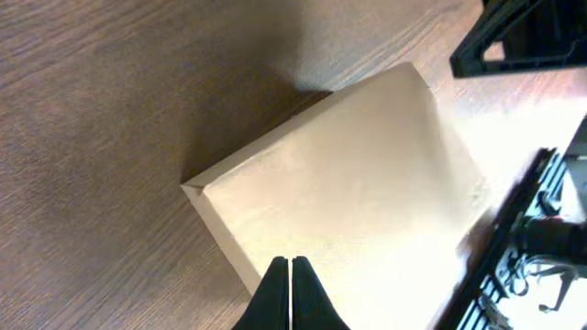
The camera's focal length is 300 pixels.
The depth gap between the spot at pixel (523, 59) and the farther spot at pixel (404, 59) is twenty centimetres.
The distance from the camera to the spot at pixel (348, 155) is twenty centimetres.
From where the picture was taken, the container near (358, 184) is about twenty centimetres away.
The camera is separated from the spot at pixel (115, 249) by twenty-three centimetres.
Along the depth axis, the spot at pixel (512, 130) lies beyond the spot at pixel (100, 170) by twenty-eight centimetres.
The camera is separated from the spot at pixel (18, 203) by twenty centimetres.
